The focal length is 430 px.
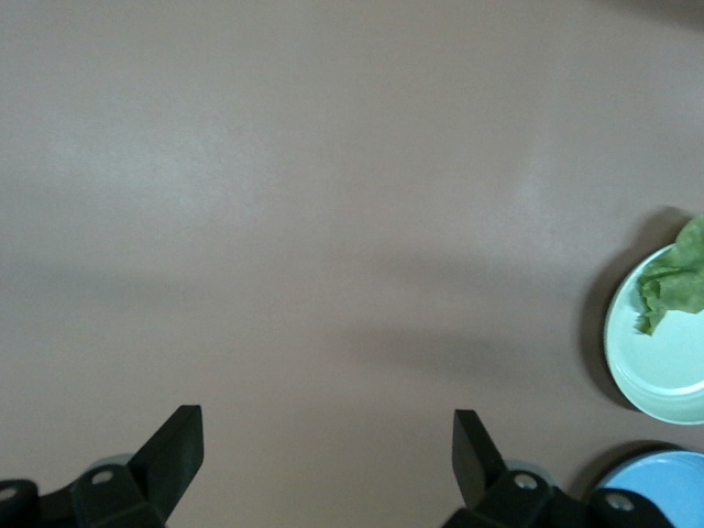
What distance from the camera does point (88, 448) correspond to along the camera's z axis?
17.14 inches

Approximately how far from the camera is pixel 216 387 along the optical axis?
436mm

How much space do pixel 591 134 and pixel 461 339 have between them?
24.8cm

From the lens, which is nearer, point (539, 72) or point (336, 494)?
point (539, 72)

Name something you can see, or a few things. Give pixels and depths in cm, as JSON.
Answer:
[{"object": "mint plate", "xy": [660, 375], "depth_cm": 45.6}, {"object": "lettuce", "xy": [673, 279], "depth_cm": 43.1}]

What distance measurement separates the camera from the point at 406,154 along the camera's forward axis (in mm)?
422

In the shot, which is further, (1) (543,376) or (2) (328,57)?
(1) (543,376)

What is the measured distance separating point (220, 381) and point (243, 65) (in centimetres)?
31.2

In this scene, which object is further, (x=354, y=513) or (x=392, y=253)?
(x=354, y=513)

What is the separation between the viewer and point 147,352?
1.405 ft

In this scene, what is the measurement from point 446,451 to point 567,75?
409 mm

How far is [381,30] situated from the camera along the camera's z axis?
0.408m

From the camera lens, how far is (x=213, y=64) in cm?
40.2

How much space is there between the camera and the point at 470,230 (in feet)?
1.425

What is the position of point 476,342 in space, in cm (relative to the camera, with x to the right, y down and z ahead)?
(12.7, 7.8, 44.8)

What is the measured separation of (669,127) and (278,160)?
15.76 inches

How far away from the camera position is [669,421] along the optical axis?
1.451 ft

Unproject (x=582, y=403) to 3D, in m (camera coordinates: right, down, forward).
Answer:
(0.248, 0.147, 0.463)
